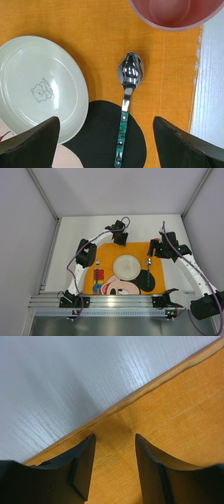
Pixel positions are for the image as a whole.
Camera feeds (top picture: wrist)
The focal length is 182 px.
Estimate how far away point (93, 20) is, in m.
0.284
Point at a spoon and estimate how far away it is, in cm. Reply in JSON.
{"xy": [125, 107], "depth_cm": 30.1}
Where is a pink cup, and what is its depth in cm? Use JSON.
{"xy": [177, 2], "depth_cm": 25.2}
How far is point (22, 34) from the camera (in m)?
0.318
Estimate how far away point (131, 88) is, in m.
0.286
